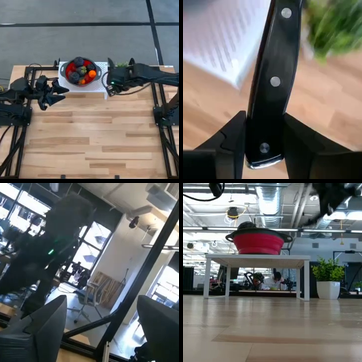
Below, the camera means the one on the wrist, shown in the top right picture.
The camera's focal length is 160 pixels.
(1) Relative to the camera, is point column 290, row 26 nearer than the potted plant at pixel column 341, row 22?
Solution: yes
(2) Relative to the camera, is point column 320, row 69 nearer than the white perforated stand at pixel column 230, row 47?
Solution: no
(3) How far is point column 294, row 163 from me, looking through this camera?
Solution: Roughly 7.8 cm.
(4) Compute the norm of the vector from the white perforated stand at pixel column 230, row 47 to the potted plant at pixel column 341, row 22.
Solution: My estimate is 17.1 cm.
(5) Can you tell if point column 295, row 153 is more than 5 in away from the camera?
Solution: no
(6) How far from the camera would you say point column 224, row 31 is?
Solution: About 23.4 cm from the camera.
